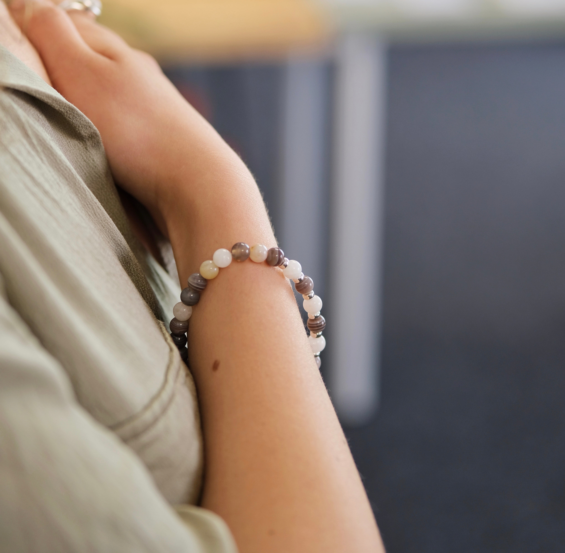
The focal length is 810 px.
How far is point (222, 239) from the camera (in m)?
0.361
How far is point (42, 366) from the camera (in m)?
0.275
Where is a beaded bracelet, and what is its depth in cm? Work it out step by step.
Position in the image: (258, 257)
Edges: (182, 291), (320, 298)
Span in pixels = sqrt((320 - 182)^2 + (298 - 291)^2) = 138 px
True span ≈ 6.2 cm
Distance from the camera = focal length * true span / span in pixels = 810 * 6.2 / 138 = 36.4 cm
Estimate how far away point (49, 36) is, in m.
0.410
